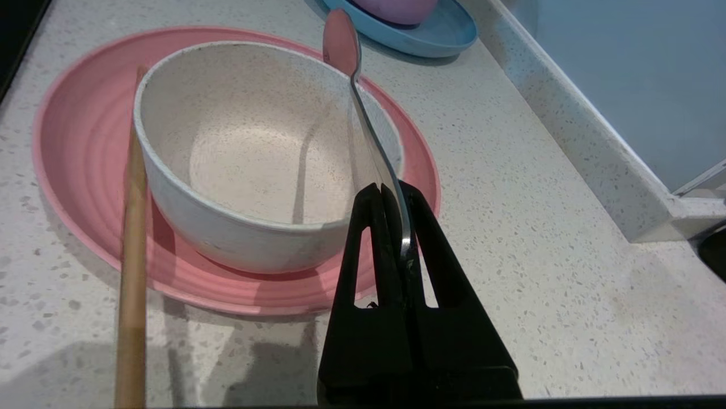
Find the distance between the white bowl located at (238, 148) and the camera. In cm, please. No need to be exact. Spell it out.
Twenty centimetres.
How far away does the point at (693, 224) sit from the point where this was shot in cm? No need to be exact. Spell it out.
Thirty centimetres.
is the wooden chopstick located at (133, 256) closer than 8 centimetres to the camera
Nope.
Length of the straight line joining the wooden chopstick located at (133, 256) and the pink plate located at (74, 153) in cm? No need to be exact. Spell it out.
Six centimetres.
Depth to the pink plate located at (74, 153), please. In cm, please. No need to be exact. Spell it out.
Sixteen centimetres.
